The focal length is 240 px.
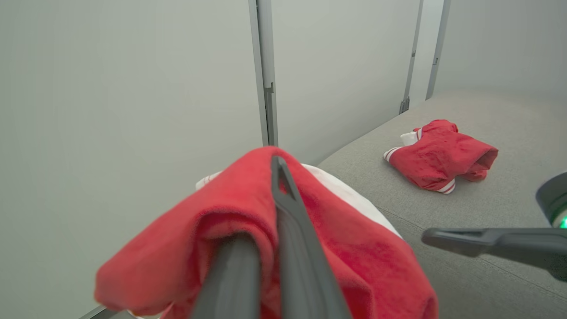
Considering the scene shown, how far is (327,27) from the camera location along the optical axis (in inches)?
32.32

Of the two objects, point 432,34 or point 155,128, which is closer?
point 155,128

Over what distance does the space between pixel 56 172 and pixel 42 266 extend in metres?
0.216

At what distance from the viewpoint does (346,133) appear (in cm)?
116.6

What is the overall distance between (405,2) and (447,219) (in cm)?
120.0

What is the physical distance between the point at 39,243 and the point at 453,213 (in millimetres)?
791

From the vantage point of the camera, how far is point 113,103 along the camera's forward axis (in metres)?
0.461

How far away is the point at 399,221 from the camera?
0.430 meters

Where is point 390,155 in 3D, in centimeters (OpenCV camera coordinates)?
(23.1, -0.9, 51.4)

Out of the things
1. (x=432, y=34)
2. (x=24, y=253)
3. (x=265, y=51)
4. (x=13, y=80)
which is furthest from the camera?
(x=432, y=34)

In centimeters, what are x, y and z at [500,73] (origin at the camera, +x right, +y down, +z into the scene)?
(106.4, -41.9, 112.3)

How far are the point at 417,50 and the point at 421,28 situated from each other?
12.1 centimetres

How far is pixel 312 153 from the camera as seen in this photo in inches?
40.40

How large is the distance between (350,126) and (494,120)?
0.558 meters

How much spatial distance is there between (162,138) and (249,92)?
0.278 metres

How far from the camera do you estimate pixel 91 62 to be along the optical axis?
0.411 metres

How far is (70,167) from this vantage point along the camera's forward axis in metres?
0.444

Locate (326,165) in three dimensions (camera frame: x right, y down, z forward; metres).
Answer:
(0.109, 0.016, 0.594)

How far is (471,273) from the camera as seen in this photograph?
1.155ft

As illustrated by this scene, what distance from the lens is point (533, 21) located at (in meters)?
0.961

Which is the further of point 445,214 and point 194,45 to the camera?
point 194,45

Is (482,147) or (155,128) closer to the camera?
(482,147)

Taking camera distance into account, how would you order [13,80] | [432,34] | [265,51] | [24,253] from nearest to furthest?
[13,80]
[24,253]
[265,51]
[432,34]
